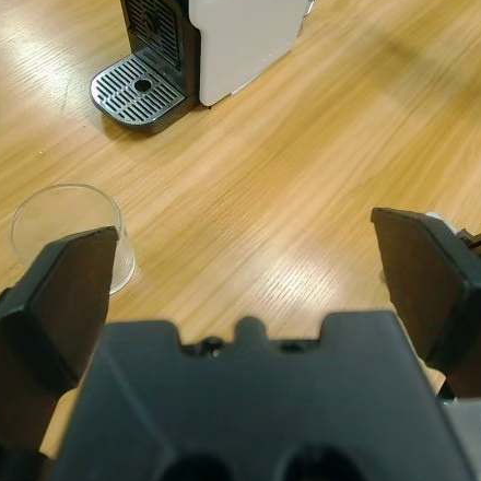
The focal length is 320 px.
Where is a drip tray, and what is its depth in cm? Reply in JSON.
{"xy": [128, 91], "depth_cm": 34.6}
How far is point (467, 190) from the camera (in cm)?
40.9
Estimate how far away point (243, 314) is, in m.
0.311
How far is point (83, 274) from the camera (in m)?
0.096
